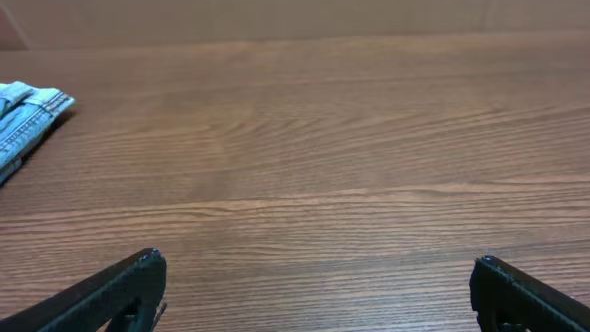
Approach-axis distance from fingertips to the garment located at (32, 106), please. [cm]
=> 27.9 cm.
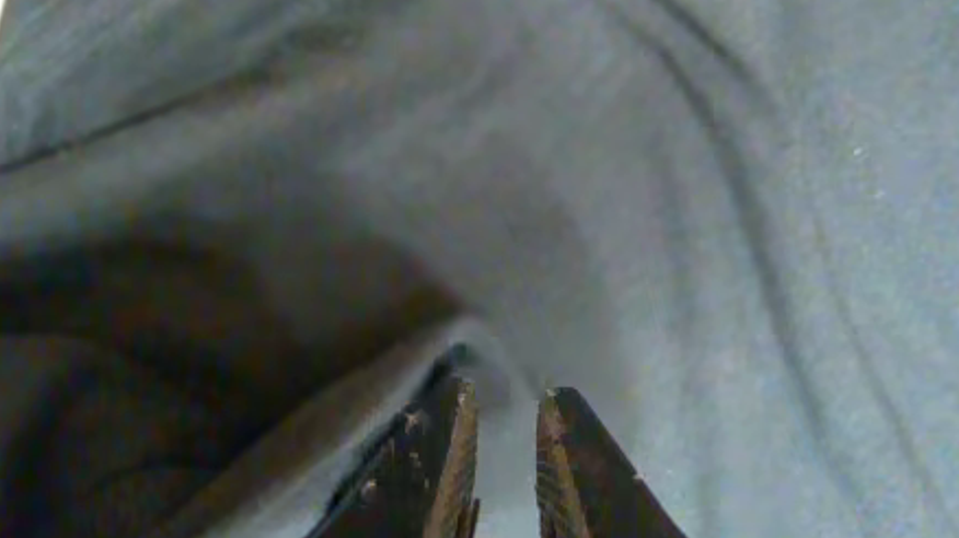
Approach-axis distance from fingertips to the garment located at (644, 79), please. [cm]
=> 10.3 cm.
